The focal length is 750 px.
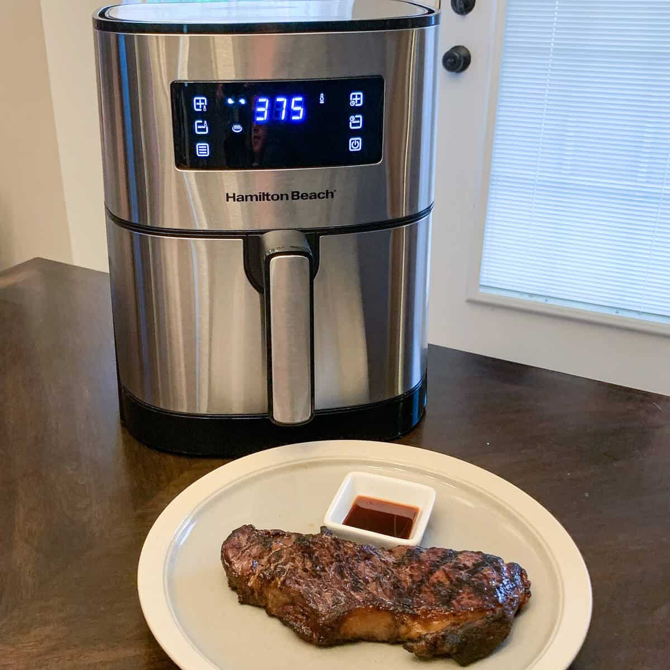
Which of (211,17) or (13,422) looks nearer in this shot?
(211,17)

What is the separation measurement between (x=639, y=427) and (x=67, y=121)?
73.0 inches

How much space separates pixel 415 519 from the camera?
63 centimetres

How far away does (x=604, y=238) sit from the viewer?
72.9 inches

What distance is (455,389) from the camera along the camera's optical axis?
0.87 m

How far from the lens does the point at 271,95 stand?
0.62 m

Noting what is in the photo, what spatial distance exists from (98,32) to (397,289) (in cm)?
35

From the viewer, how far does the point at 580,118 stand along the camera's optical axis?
1.78 metres

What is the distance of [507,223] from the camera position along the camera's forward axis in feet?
6.41

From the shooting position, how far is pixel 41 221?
2133 mm

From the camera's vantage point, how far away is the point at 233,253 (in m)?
0.66

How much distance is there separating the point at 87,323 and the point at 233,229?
468 mm

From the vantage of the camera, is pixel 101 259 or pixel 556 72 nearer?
pixel 556 72

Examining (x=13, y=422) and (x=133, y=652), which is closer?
(x=133, y=652)

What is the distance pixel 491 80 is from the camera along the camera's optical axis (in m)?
1.82

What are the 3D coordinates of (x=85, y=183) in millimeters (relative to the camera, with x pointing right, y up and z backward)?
(-725, 438, -2188)

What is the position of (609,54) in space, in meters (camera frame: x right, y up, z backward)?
(0.62, 0.63, -1.70)

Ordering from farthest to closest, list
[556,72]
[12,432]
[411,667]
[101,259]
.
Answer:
[101,259], [556,72], [12,432], [411,667]

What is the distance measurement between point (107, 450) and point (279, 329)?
0.24 m

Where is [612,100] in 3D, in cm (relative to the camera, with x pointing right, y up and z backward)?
(63, 54, -173)

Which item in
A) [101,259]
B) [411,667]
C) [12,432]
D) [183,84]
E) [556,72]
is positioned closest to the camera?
[411,667]

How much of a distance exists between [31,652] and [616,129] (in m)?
1.66

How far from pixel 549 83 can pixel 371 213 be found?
4.23 ft
